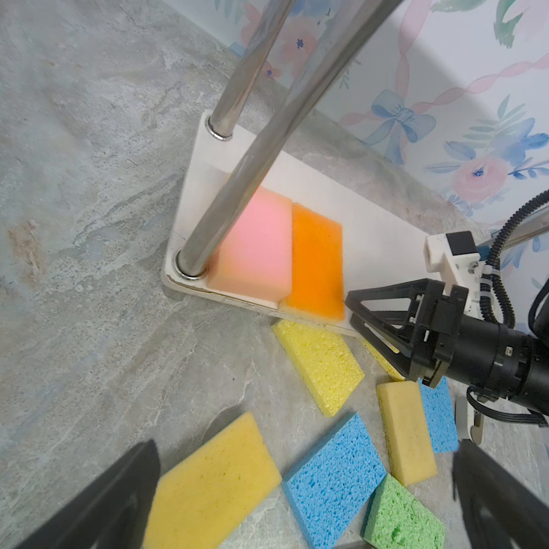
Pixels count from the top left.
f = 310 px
The side of the gripper that the green sponge at column 401, row 524 is on is the right.
For the fingertips to be even with the green sponge at column 401, row 524, the arm must advance 5.3in.
Horizontally, the bright yellow sponge at column 319, row 353 is offset from the gripper to the right.
The TCP, moving up or down in the tool frame to center on the green sponge at column 401, row 524, needs to go 12.2in down.
Ignoring sideways offset, the bright yellow sponge at column 319, row 353 is ahead of the fingertips along the gripper's pointing direction by 9.1in.
